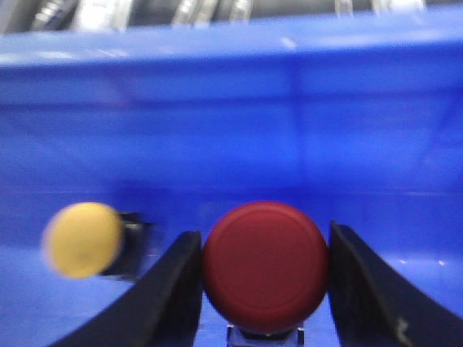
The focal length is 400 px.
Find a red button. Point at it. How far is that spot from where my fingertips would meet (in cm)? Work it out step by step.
Where the fingertips would meet: pixel (265, 258), depth ≈ 11.7 cm
Red button: pixel (266, 262), depth ≈ 10.0 cm
Ahead = object depth - fingertip depth = 10.0 - 11.7 = -1.7 cm
Right of the fingertips ≈ 0.0 cm
Down from the fingertips ≈ -0.4 cm
Distance = √(ahead² + right² + down²) = √((-1.7)² + 0.0² + (-0.4)²) = 1.7 cm
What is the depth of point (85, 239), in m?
0.205
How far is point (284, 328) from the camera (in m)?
0.098
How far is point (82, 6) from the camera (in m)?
0.399
